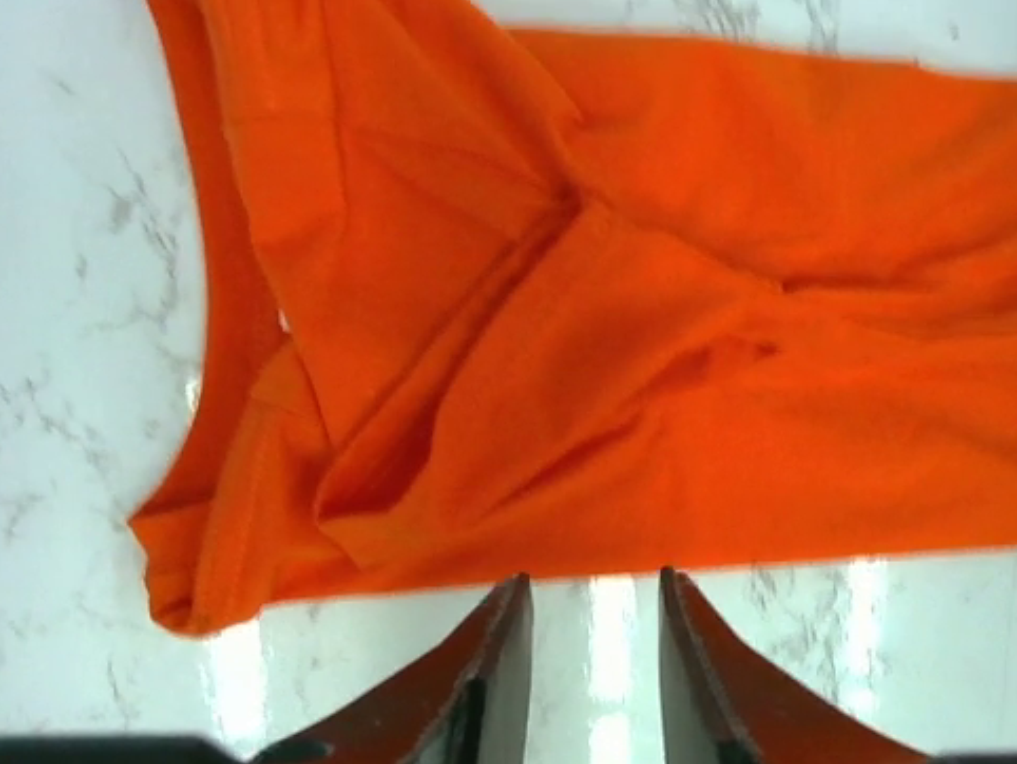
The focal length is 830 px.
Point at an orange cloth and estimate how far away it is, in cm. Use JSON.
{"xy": [638, 304], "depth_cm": 30.8}
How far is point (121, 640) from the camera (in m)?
0.280
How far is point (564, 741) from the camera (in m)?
0.334
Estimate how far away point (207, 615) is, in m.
0.263
